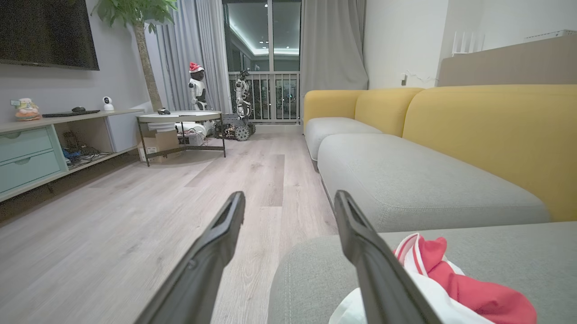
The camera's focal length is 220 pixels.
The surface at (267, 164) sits 2.1 m from the camera.
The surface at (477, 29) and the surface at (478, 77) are 0.6 m apart.
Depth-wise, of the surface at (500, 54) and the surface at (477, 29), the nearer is the surface at (500, 54).
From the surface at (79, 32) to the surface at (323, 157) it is 2.3 m.
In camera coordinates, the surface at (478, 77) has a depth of 1.3 m.
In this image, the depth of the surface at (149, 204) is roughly 1.4 m.
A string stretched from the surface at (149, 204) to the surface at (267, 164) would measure 1.0 m.
